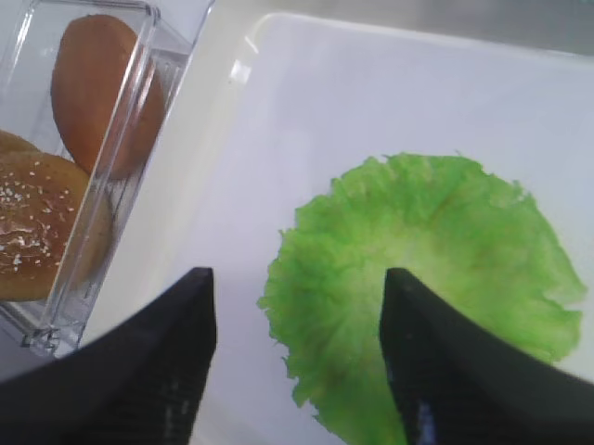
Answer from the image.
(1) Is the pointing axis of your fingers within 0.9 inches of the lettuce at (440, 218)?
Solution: no
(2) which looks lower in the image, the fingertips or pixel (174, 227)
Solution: the fingertips
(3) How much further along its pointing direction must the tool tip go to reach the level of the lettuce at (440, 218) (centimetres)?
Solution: 5.3
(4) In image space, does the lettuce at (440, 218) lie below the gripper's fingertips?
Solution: no
